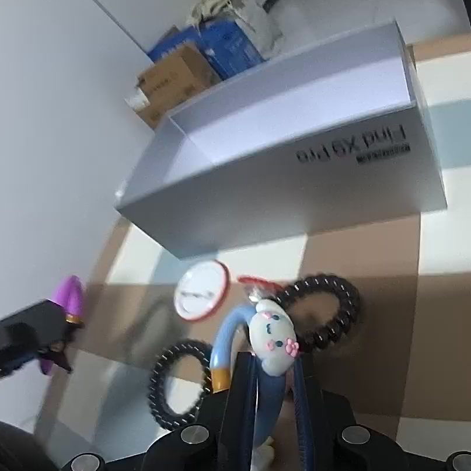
Which is nearer to the camera, would you say: the box at (x=316, y=139) or the white plush charm?
The white plush charm is nearer.
